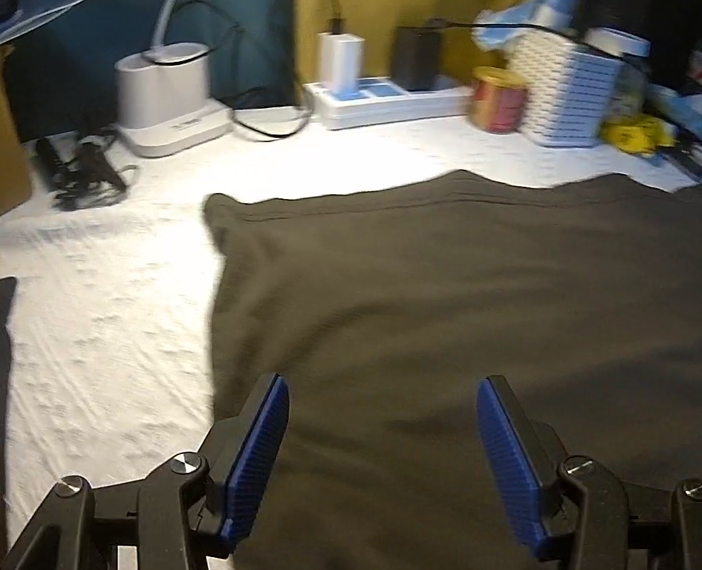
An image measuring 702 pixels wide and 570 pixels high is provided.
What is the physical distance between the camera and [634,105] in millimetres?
389

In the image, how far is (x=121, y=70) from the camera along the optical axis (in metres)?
0.292

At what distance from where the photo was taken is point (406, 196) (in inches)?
11.55

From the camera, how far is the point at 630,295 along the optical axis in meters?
0.243

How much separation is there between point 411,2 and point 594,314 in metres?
0.346

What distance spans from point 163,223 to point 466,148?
0.913ft

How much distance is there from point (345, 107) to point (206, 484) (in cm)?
35.4

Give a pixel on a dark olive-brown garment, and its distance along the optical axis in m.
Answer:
[489,318], 0.221 m

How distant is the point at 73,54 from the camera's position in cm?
28.2

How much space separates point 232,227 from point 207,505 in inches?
7.55

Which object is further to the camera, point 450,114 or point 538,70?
point 450,114

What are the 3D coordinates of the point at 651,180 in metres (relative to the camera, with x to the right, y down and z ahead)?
(0.342, -0.120, 0.378)

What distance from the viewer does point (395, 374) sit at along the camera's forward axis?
7.50 inches

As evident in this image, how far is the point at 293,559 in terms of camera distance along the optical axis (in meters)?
0.131

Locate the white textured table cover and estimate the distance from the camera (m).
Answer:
[102, 291], 0.214 m

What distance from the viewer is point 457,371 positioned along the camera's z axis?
0.639 ft

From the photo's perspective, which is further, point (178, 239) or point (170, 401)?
point (178, 239)

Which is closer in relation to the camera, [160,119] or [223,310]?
[223,310]

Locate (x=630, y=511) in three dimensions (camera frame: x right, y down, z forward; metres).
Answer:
(0.053, 0.045, 0.059)
